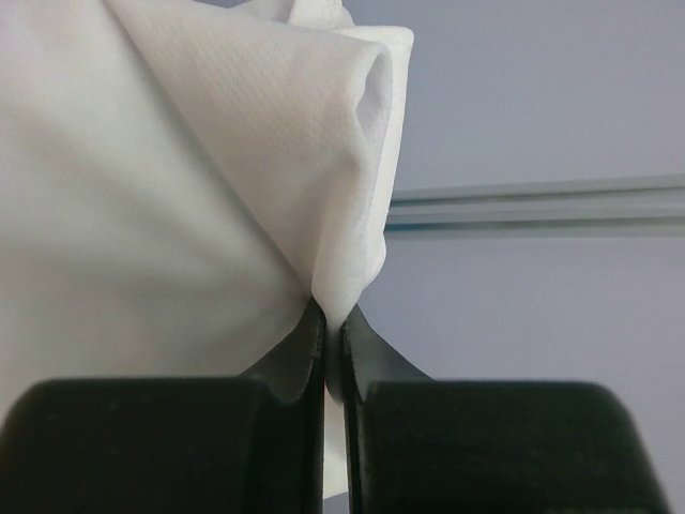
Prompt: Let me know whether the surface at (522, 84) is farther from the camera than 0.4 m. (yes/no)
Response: no

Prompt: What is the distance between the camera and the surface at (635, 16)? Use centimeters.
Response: 21.3

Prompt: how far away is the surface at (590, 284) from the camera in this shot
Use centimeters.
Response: 27.7

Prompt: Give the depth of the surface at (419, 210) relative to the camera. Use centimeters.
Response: 34.0

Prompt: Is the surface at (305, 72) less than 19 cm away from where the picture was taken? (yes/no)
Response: yes

